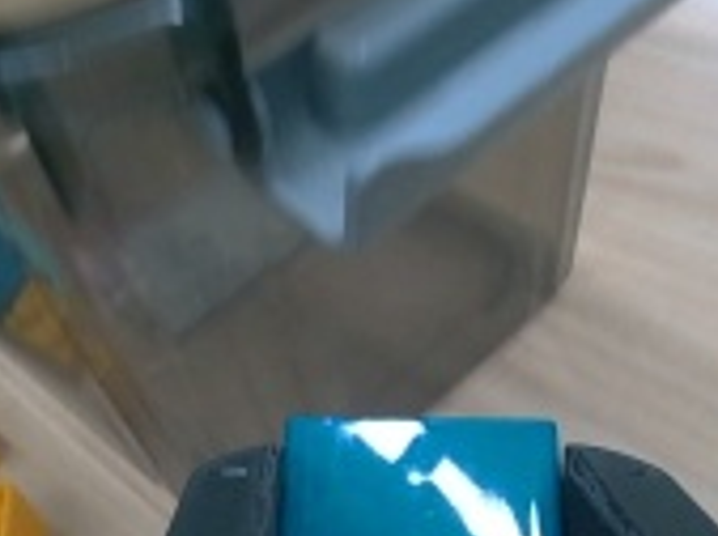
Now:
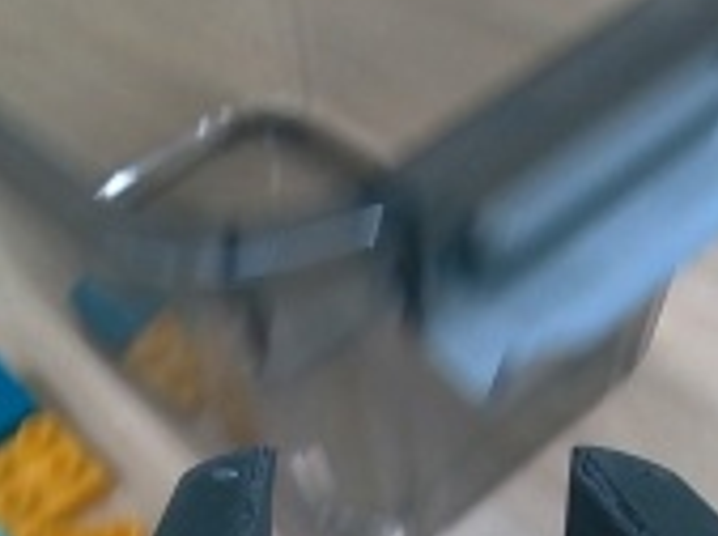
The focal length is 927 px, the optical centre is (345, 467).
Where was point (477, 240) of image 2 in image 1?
[320, 71]
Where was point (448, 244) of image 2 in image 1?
[280, 68]
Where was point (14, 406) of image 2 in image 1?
out of view
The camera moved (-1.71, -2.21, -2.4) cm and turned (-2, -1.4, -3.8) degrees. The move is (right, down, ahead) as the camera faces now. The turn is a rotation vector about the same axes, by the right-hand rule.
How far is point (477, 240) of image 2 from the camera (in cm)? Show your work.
In image 1: (320, 71)
Lens distortion: small
With the camera's turn undone = (320, 71) rotated by (2, 1.4, 3.8) degrees = (370, 32)
Disparity in y = 32 - 240 = -208 px
Pixels from centre = 32 - 467 = -435 px
Depth = (focal length · move down - pixels from centre · move ahead) / disparity = (927 · (-2.21) - (-435) · (-2.4)) / (-208) = (-2048.67 - 1044) / (-208) = -3092.67 / (-208) = 14.9 cm
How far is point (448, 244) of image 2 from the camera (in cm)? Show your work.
In image 1: (280, 68)
Lens distortion: small
With the camera's turn undone = (280, 68) rotated by (2, 1.4, 3.8) degrees = (330, 27)
Disparity in y = 27 - 244 = -217 px
Pixels from centre = 27 - 467 = -440 px
Depth = (focal length · move down - pixels from centre · move ahead) / disparity = (927 · (-2.21) - (-440) · (-2.4)) / (-217) = (-2048.67 - 1056) / (-217) = -3104.67 / (-217) = 14.3 cm
